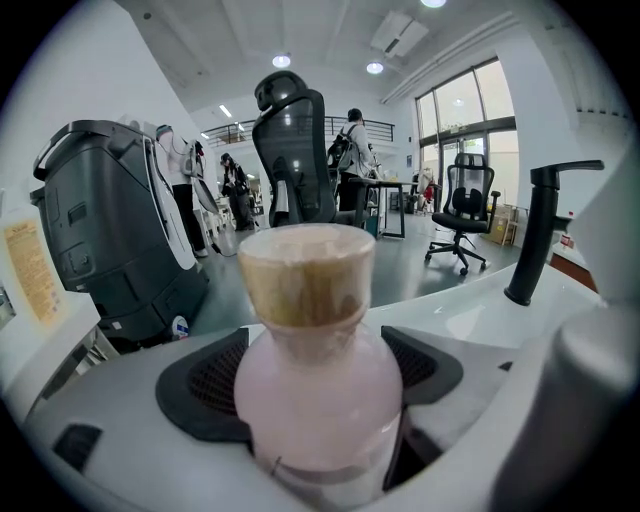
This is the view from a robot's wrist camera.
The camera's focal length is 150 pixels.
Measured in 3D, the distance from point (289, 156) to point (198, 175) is 128 centimeters.
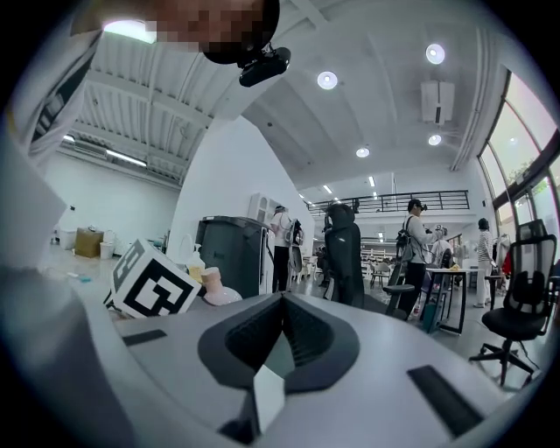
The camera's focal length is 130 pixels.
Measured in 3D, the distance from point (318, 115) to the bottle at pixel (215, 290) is 609 centimeters.
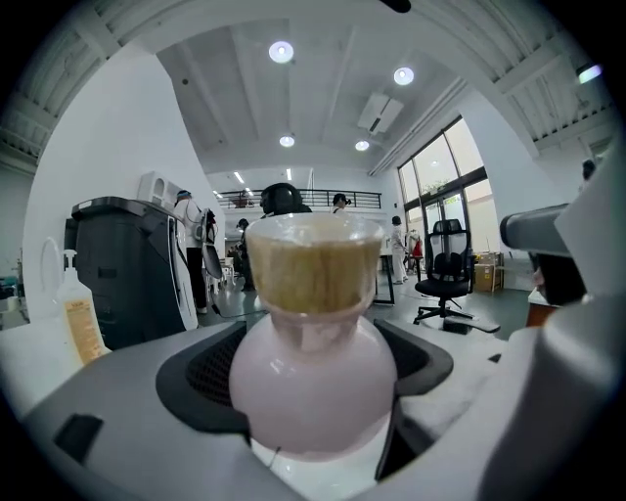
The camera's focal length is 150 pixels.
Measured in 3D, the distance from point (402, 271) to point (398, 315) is 223 centimeters.
